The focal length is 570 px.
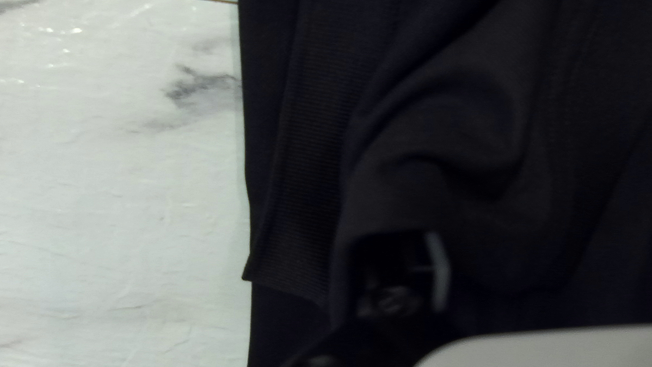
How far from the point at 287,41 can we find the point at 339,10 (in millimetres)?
18

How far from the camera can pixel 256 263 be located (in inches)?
7.55

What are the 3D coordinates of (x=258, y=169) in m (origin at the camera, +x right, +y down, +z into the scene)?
(-0.022, -0.005, 0.190)

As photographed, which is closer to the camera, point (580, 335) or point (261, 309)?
point (580, 335)

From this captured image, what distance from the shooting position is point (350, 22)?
172 mm

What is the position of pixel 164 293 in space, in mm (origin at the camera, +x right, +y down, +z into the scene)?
(-60, 41, 212)

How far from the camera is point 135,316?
0.701 feet

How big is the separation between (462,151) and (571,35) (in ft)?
0.167

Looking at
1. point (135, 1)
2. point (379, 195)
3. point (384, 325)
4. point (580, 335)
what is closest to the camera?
point (580, 335)

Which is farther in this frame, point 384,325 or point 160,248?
point 160,248

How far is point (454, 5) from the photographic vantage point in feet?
0.543

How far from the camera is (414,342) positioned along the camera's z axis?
0.321 ft

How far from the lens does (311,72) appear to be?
177 millimetres

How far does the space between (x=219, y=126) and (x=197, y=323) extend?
7.8 centimetres

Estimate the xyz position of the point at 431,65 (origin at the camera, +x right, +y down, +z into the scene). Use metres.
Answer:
(0.031, -0.035, 0.170)

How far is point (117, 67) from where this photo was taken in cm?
18.2

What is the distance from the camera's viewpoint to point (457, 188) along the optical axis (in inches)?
7.01

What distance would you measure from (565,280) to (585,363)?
0.146 metres

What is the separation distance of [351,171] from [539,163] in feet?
0.193

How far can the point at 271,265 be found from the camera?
0.631ft

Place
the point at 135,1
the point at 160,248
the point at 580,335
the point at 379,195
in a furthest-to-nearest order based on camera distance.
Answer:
the point at 160,248 > the point at 135,1 > the point at 379,195 > the point at 580,335

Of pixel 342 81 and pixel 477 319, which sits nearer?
pixel 342 81

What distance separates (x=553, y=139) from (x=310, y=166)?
3.07 inches
